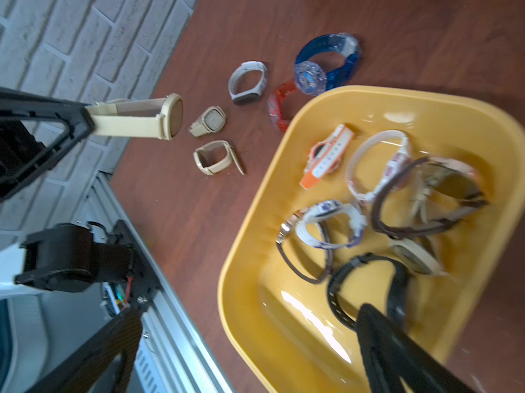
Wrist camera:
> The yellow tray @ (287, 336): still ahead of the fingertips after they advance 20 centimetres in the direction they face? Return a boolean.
false
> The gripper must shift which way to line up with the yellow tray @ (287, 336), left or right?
For the yellow tray @ (287, 336), it's right.
